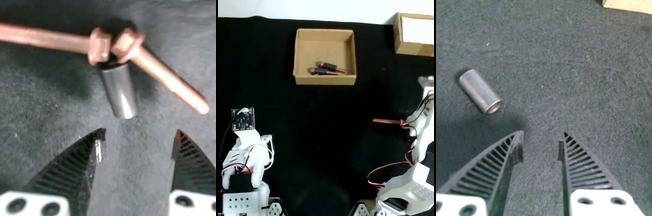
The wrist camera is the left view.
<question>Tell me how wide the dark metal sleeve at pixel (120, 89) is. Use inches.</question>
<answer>0.7 inches</answer>
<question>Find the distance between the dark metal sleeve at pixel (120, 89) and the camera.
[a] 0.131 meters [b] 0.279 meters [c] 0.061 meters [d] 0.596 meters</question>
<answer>[a] 0.131 meters</answer>
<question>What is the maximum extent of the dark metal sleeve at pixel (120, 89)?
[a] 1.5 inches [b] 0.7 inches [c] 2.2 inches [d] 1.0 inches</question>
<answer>[a] 1.5 inches</answer>
